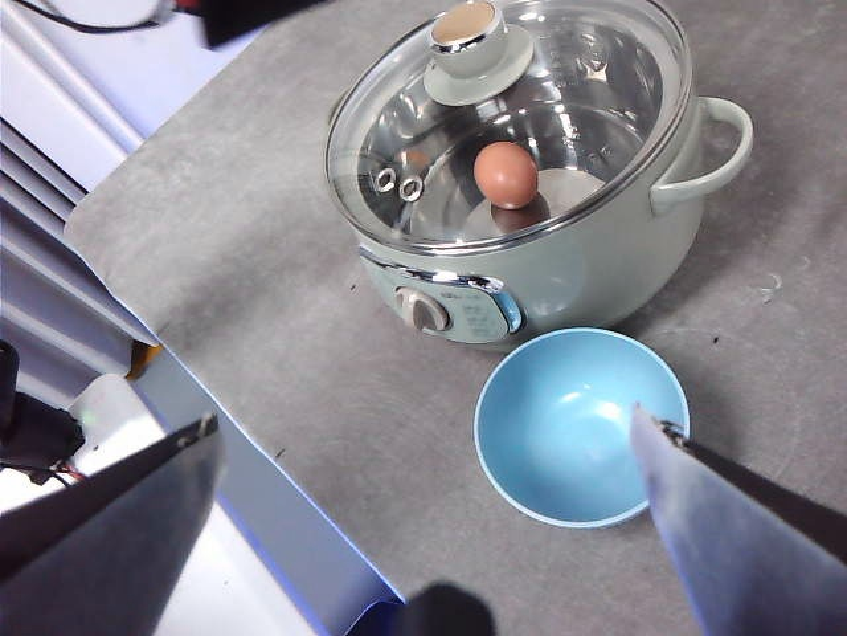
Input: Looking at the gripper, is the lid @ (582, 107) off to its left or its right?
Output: Right, I think.
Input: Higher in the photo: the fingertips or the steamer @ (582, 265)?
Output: In the photo, the steamer @ (582, 265) appears higher than the fingertips.
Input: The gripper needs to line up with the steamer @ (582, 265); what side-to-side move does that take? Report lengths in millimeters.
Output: Roughly 86 mm right.
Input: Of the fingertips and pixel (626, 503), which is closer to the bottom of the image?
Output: Pixel (626, 503) is closer to the bottom edge than the fingertips.
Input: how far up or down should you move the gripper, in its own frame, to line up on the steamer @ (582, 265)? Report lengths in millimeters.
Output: Go 24 mm down.
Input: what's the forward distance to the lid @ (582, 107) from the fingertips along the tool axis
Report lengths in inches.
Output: Around 14 in forward.
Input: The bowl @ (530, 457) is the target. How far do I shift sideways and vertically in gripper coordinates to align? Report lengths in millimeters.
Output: It's 61 mm right and 148 mm down in the gripper's frame.
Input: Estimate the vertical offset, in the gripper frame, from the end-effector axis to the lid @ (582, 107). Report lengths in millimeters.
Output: The gripper's vertical error to the lid @ (582, 107), expressed in its own frame, is 56 mm up.
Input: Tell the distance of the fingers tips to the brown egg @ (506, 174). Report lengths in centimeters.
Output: Approximately 32 cm.
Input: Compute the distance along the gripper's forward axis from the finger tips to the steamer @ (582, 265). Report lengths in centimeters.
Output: Close to 21 cm.
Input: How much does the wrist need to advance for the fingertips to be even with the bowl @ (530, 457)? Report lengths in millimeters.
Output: Close to 205 mm.
